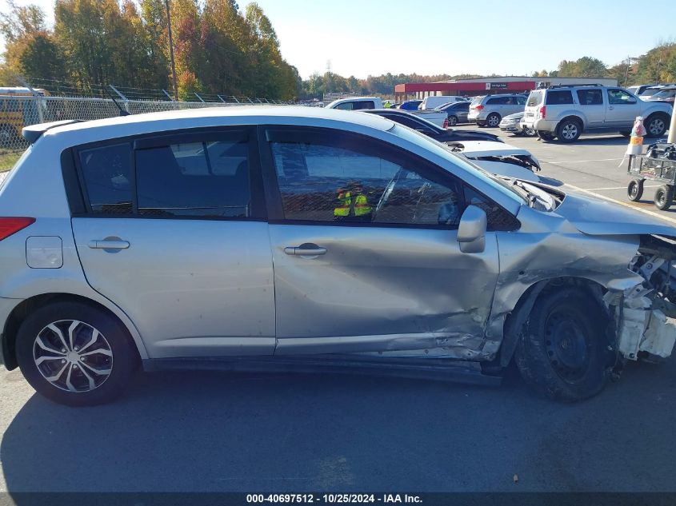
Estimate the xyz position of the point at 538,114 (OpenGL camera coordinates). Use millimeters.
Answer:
(7412, 5108, -19859)

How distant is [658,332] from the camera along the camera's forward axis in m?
3.47

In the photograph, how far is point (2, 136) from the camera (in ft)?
39.8

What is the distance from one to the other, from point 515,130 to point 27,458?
23.6 m

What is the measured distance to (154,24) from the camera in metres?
47.8

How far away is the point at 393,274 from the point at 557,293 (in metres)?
1.06

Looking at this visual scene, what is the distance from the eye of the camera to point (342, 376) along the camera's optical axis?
3809 mm

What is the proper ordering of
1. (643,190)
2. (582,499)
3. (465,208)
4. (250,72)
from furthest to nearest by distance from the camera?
1. (250,72)
2. (643,190)
3. (465,208)
4. (582,499)

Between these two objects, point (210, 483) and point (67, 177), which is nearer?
point (210, 483)

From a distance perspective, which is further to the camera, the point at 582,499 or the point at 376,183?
the point at 376,183

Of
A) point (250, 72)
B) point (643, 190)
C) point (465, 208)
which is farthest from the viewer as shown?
point (250, 72)

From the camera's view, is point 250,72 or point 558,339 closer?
point 558,339

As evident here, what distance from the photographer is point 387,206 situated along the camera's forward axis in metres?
3.28

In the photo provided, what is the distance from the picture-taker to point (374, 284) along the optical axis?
3.26 meters

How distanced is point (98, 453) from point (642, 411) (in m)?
3.25

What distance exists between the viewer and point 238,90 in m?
49.6

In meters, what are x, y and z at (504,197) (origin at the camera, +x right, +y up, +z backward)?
(1.02, 0.34, -3.30)

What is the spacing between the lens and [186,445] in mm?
3098

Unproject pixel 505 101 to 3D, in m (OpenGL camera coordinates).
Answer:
(9.58, 8.66, -30.81)

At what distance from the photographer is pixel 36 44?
40562 mm

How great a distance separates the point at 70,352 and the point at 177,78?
4705 cm

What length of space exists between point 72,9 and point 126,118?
47450mm

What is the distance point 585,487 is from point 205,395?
235cm
